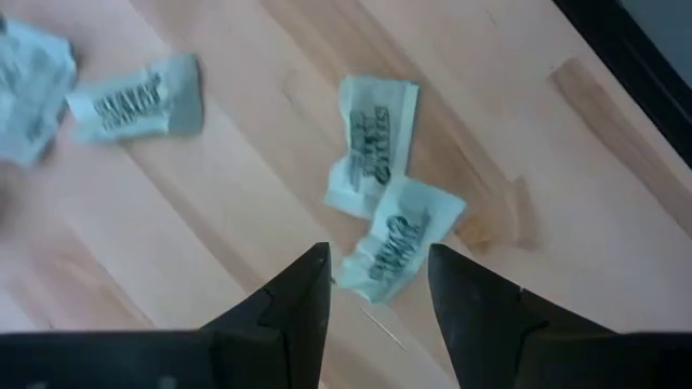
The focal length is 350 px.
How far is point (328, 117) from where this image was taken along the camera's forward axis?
0.508 ft

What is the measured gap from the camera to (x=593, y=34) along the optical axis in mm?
150

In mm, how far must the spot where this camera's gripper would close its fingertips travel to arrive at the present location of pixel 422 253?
50

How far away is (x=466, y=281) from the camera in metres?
0.079

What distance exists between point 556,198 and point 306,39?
13.1 centimetres

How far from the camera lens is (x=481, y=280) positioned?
0.078m

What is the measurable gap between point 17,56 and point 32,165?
4.8cm

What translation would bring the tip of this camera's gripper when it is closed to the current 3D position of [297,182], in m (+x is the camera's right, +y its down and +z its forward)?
(-0.033, -0.026, 0.047)

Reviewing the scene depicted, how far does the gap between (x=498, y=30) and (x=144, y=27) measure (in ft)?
0.516

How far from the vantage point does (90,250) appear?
0.160 m

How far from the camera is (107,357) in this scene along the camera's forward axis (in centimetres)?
3.5

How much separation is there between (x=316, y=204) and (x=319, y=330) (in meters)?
0.078

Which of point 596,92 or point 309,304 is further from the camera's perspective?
point 596,92

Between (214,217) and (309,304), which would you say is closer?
(309,304)

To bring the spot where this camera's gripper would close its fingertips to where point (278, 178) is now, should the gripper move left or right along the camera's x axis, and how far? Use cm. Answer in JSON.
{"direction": "left", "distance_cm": 4.2}

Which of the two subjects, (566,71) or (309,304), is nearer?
(309,304)

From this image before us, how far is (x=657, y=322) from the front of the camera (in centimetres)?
15.6

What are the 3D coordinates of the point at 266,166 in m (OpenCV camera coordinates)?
(-0.037, -0.014, 0.156)

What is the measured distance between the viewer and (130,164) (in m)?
0.158

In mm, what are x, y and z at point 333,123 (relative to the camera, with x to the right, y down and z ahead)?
(-7, -33, 155)

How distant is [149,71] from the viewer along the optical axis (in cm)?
15.6

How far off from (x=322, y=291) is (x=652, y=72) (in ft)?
0.560

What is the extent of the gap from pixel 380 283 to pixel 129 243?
116mm

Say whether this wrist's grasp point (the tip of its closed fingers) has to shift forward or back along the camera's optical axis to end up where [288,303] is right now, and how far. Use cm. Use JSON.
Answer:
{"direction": "back", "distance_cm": 4.2}

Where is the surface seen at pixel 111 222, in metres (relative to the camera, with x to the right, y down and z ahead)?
(-0.109, 0.011, 0.159)
